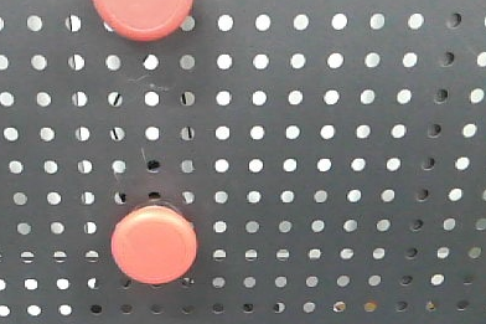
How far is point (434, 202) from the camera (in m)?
0.293
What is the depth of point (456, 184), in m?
0.289
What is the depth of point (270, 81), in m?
0.265
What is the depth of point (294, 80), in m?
0.264
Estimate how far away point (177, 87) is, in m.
0.266
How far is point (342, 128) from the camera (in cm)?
27.4
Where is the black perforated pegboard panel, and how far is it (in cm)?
(371, 148), 27.9 cm
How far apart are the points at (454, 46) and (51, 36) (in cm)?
17.1
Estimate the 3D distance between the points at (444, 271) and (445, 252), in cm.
1.1
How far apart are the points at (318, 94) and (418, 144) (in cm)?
5.4
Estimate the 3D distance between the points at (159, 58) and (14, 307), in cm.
14.6
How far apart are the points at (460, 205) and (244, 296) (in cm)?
11.3
